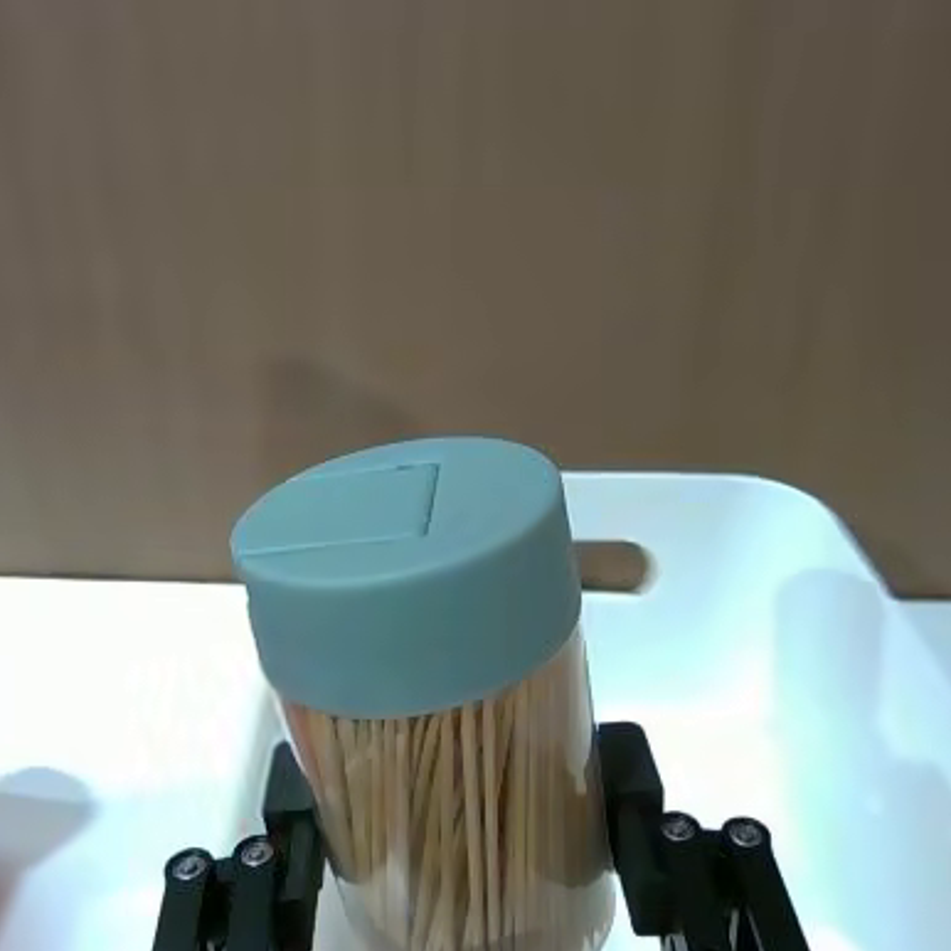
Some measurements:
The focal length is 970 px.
<question>What distance separates the pale blue-grey lid @ x=407, y=572 from the camera?</question>
<answer>11.1 cm</answer>
<question>width of the pale blue-grey lid @ x=407, y=572?</question>
<answer>4.1 cm</answer>
